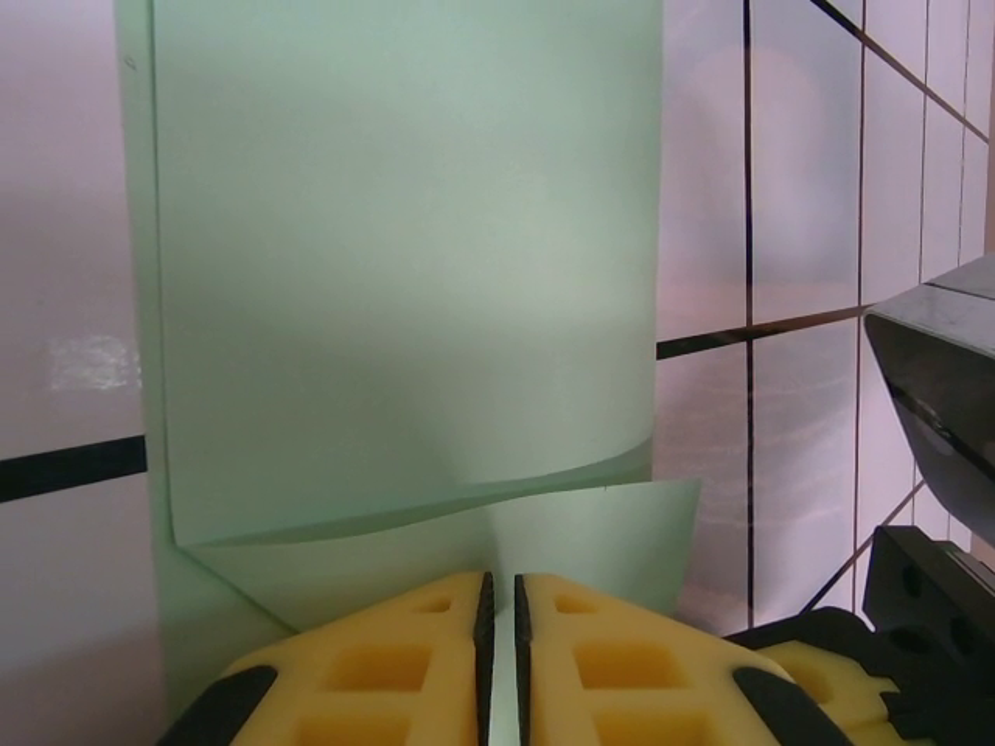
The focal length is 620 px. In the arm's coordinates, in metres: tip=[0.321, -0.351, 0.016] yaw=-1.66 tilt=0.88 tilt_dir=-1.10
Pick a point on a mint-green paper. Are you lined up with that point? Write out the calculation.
Mint-green paper: at (398, 302)
Where the gripper would land, going straight down: (468, 586)
Error right in the picture ≈ -0.014 m
Error up in the picture ≈ 0.045 m
Picture right, in the arm's axes = (cos(yaw), sin(yaw)) = (cos(-1.66), sin(-1.66)) = (-0.089, -0.996)
Picture up, in the arm's axes = (-sin(yaw), cos(yaw)) = (0.996, -0.089)
Move = error right × picture right + error up × picture up = -0.014 × (-0.089, -0.996) + 0.045 × (0.996, -0.089) = (0.046, 0.010) m
Target = tip + move = (0.321, -0.351) + (0.046, 0.010) = (0.367, -0.341) m
Length of the move = √(0.046² + 0.010²) = 0.047 m
Lined up (within 0.02 m)? 0.047 ≥ 0.02, so no
